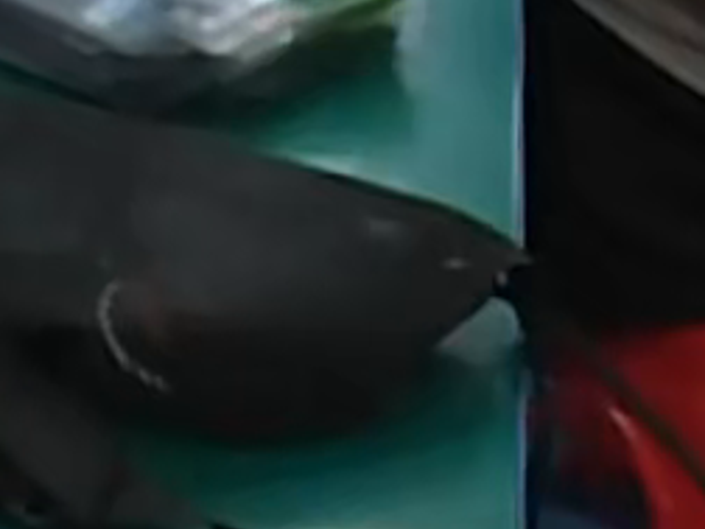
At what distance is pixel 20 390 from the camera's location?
508mm

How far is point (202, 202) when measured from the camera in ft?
1.858

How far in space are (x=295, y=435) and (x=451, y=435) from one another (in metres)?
0.054

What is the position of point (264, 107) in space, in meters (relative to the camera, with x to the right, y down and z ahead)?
(-0.036, -0.063, 0.705)

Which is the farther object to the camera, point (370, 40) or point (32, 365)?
point (370, 40)

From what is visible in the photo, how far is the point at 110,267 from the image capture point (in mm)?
536

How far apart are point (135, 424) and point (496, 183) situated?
25.9cm

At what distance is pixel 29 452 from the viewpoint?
0.505 m

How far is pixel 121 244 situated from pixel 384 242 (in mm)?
88

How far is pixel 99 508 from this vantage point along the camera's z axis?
501mm

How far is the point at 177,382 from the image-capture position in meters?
0.531

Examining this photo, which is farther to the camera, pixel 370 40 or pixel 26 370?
pixel 370 40

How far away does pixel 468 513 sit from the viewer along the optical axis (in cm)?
57.4

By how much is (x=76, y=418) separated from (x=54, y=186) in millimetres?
86

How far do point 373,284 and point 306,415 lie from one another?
0.048 meters

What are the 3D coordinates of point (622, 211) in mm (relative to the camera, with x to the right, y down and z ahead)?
(152, -31, 1025)

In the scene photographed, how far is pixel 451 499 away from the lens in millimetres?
570

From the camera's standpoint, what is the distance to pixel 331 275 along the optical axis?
0.561m

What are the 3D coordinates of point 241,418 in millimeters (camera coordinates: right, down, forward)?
(-34, 48, 543)

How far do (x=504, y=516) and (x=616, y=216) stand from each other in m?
0.464
